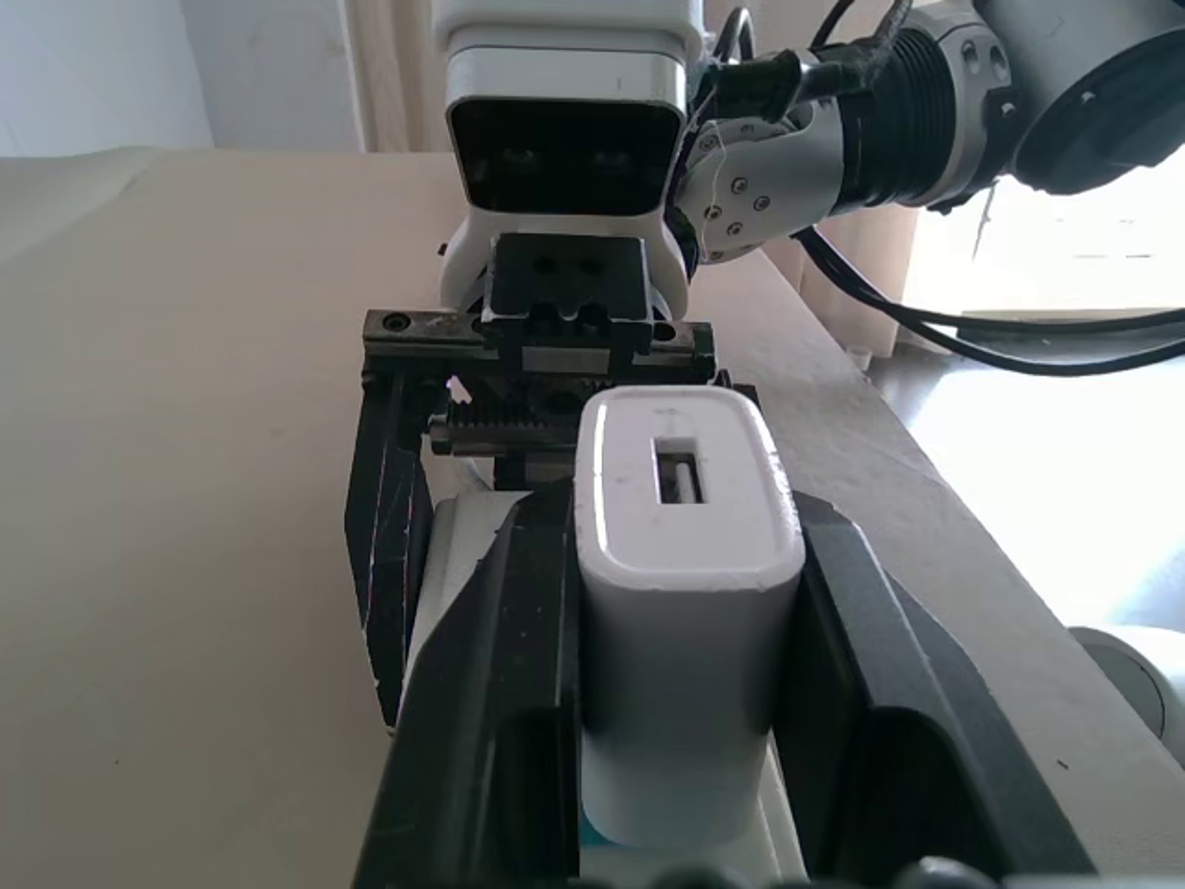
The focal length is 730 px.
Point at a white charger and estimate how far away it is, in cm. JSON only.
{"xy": [687, 539], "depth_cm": 7.1}
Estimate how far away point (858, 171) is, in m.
0.253
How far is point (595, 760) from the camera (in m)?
0.084
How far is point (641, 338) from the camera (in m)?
0.154
